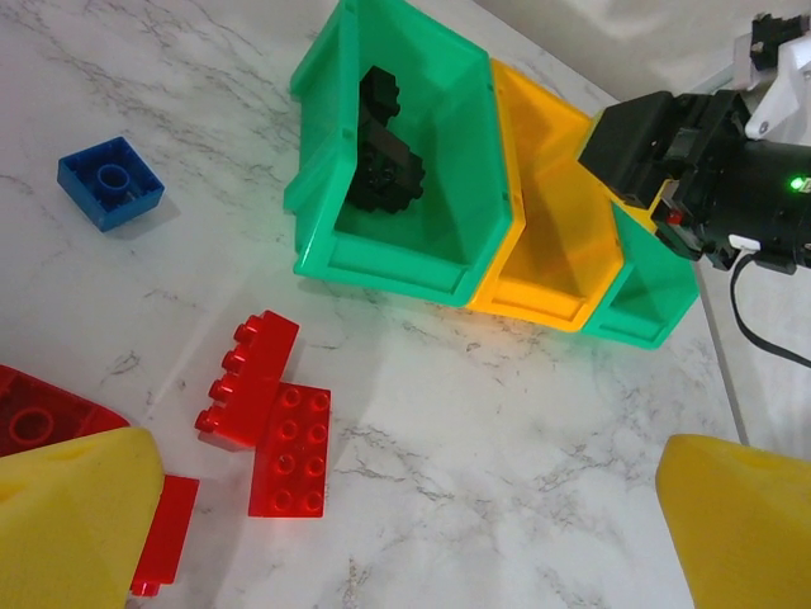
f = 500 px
Prompt: If I exchange the positions of the blue brick at [105, 178] and the long red lego at [255, 364], which way does the blue brick at [105, 178] travel in this photo, right or left? Answer in JSON.
Response: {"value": "right"}

Prompt: Which way do you tap the long red lego at [255, 364], right or left in this view, to open the gap between it and the blue brick at [105, 178]? Answer in JSON.
Response: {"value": "right"}

Prompt: If a scanner read this picture from top to bottom, which of the blue brick at [105, 178] or the long red lego at [255, 364] would get scanned first? Answer in JSON.
Response: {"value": "the blue brick"}

Prompt: Scanning the photo from top to bottom, do you reach the long red lego at [255, 364] after the blue brick at [105, 178]? Answer in JSON.
Response: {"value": "yes"}

